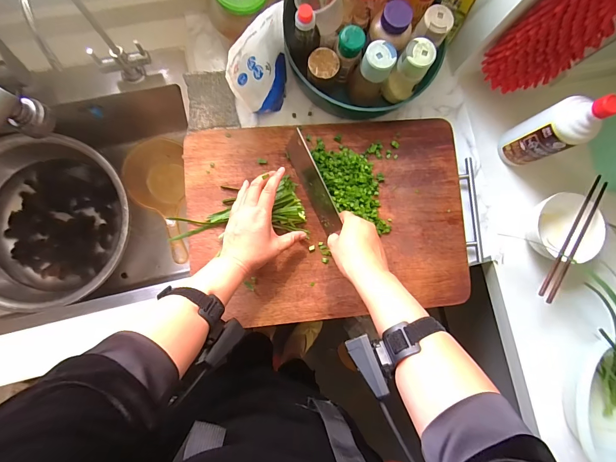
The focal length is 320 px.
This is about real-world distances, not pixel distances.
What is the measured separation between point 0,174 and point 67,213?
0.136 m

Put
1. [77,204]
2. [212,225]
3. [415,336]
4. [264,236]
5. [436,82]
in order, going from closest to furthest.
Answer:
[415,336] → [264,236] → [212,225] → [436,82] → [77,204]

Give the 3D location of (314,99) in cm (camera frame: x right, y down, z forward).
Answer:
(1.2, -25.0, 60.6)

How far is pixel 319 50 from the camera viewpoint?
51.7 centimetres

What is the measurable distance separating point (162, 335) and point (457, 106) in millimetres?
656

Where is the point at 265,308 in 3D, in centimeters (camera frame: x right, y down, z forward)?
(-7.4, 13.5, 55.4)

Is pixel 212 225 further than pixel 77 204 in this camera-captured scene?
No

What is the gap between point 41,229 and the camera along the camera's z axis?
727 millimetres

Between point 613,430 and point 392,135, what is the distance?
71.2cm

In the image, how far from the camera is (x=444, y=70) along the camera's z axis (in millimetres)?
634

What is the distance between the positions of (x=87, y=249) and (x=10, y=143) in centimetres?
25.8

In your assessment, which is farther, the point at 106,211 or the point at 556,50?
the point at 106,211

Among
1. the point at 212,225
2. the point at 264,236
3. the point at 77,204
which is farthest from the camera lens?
the point at 77,204

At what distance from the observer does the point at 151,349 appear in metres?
0.323

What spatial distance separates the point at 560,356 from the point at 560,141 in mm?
403

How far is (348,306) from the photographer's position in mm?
565

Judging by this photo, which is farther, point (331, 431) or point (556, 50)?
point (556, 50)

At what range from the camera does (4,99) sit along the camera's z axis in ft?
1.275

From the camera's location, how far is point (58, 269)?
709 mm

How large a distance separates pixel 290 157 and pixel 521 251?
0.487 metres

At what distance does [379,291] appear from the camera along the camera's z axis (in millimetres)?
399

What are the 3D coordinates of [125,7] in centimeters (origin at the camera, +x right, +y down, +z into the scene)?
(-31.7, -38.8, 55.2)

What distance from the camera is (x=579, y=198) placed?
59.2 cm
